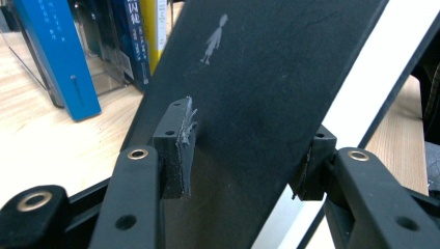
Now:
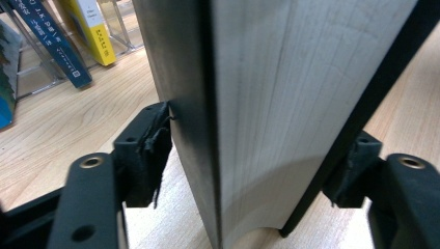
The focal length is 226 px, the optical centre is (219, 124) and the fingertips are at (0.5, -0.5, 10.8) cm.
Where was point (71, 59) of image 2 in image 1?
[146, 71]
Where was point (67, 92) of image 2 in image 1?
[132, 94]
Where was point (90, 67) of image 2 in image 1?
[151, 78]
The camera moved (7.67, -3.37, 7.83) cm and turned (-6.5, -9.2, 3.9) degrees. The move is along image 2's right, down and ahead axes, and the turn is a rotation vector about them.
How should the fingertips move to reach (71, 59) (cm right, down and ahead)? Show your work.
In image 1: (146, 71)
Lens distortion: small
Corrected for the turn = (146, 71) rotated by (6.5, 9.2, -3.9) degrees = (179, 50)
Shift in x = 179 − 71 = 108 px
Pixels from centre = 179 − 219 = -40 px
Depth = (focal length × move right − pixels from centre × move ahead) ÷ shift = (226 × 7.67 − (-40) × 7.83) ÷ 108 = (1733.42 − (-313.2)) ÷ 108 = 2046.62 ÷ 108 = 19.0 cm
Right of the camera ≈ -12.7 cm
Down from the camera ≈ -5.5 cm
Offset = (right, down, depth) − fingertips = (-12.7, -5.5, 19.0) − (0.5, -0.5, 10.8) = (-13.2, -5.0, 8.2) cm
Between the fingers? no
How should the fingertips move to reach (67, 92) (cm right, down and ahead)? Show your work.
In image 1: (132, 94)
Lens distortion: small
Corrected for the turn = (132, 94) rotated by (6.5, 9.2, -3.9) degrees = (168, 74)
Shift in x = 168 − 67 = 101 px
Pixels from centre = 168 − 219 = -51 px
Depth = (focal length × move right − pixels from centre × move ahead) ÷ shift = (226 × 7.67 − (-51) × 7.83) ÷ 101 = (1733.42 − (-399.33)) ÷ 101 = 2132.75 ÷ 101 = 21.1 cm
Right of the camera = (x − centre x) × depth ÷ focal length = (67 − 219) × 21.1 ÷ 226 = -14.2 cm
Down from the camera = (y − centre y) × depth ÷ focal length = (92 − 124) × 21.1 ÷ 226 = -3.0 cm
Offset = (right, down, depth) − fingertips = (-14.2, -3.0, 21.1) − (0.5, -0.5, 10.8) = (-14.7, -2.5, 10.3) cm
Between the fingers? no
